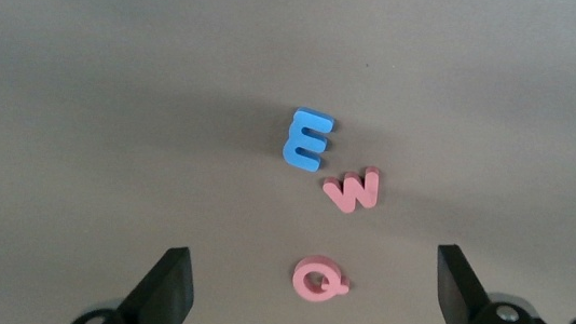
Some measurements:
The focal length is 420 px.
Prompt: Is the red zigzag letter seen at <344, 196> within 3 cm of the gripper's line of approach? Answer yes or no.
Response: Yes.

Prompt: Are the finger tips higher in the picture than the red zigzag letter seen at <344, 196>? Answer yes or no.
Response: No.

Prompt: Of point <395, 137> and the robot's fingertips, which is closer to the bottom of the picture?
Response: The robot's fingertips.

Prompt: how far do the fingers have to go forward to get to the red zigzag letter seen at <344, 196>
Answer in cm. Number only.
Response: 9.9

